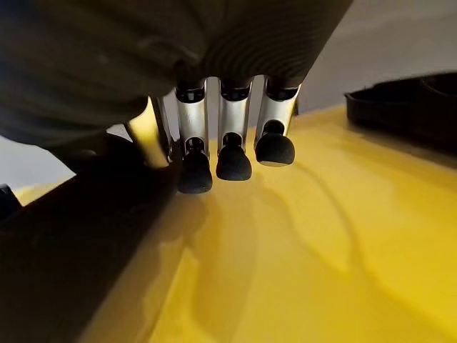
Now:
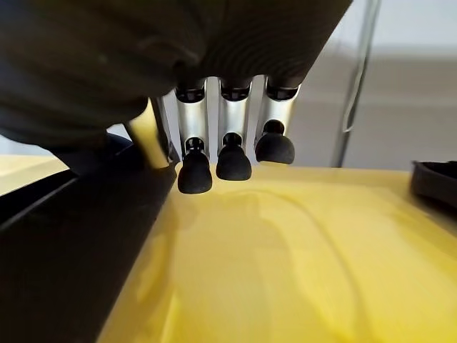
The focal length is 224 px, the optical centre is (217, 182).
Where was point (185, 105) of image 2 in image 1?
on the gripper
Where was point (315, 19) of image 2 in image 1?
on the gripper
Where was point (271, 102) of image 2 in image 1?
on the gripper
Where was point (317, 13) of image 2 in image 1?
on the gripper
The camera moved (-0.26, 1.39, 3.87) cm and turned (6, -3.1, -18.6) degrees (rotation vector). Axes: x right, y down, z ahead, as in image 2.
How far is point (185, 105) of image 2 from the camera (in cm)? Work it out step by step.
Match in image 1: it moves with the camera, so can't triangulate
Depth ≈ 10.3 cm
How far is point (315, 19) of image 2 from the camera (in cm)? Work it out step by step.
Match in image 1: it moves with the camera, so can't triangulate
Depth ≈ 6.3 cm
